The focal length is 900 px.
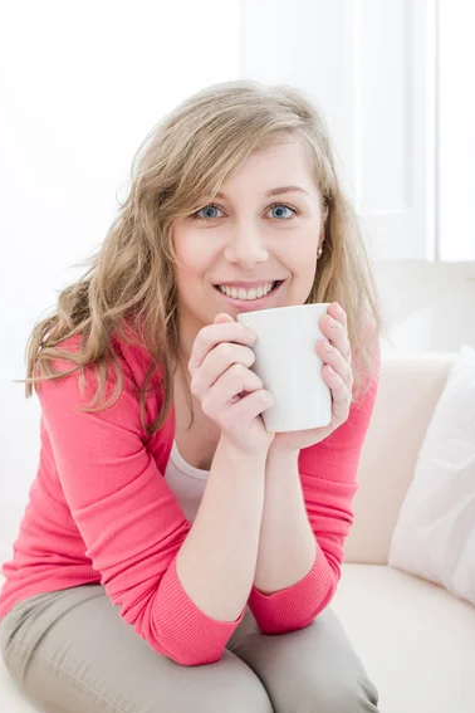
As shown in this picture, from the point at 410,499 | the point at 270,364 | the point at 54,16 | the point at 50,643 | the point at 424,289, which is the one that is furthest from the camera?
the point at 424,289

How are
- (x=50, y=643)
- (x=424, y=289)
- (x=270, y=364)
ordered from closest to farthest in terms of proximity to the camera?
(x=270, y=364)
(x=50, y=643)
(x=424, y=289)

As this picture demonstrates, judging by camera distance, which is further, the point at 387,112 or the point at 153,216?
the point at 387,112

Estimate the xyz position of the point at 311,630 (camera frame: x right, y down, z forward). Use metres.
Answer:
(0.09, 0.33, 1.08)

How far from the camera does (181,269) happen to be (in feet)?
3.48

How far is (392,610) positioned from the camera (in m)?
1.39

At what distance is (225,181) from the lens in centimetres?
99

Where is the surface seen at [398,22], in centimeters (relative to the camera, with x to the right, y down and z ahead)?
(37, -77, 208)

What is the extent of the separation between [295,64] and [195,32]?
0.29 meters

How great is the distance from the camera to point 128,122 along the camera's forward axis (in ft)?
6.81

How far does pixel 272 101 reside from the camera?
107 cm

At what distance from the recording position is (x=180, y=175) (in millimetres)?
1023

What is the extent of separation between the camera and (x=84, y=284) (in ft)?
3.84

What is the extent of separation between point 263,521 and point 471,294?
1.31 meters

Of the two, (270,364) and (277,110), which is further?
(277,110)

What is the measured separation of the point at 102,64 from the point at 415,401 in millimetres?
1031

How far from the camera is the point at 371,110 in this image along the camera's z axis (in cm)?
219

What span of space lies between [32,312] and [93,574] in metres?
0.89

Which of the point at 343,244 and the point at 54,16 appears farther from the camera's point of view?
the point at 54,16

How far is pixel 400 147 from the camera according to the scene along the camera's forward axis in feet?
6.97

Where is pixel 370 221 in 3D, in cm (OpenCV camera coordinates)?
(32, -32, 216)

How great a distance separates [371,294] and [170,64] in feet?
3.78

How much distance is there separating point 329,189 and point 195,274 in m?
0.23
